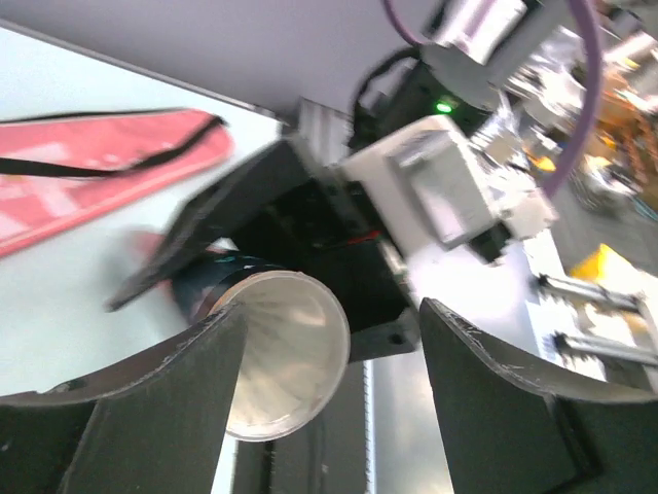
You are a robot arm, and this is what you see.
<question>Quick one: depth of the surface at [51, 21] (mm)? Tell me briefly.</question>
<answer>Measured from the camera, the surface at [51, 21] is 643 mm away.</answer>
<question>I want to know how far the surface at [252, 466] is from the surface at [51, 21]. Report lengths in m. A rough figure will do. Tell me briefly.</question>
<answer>Between the surface at [252, 466] and the surface at [51, 21], the distance is 0.74 m.</answer>
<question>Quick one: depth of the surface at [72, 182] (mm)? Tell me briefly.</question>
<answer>Seen from the camera, the surface at [72, 182] lies at a depth of 500 mm.</answer>
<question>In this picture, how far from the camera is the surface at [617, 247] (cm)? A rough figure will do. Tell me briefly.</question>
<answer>The depth of the surface at [617, 247] is 261 cm.</answer>
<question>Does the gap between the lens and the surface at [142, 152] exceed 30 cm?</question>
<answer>Yes.</answer>
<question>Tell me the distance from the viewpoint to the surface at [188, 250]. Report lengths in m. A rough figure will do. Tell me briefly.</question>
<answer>The surface at [188, 250] lies at roughly 0.19 m from the camera.</answer>
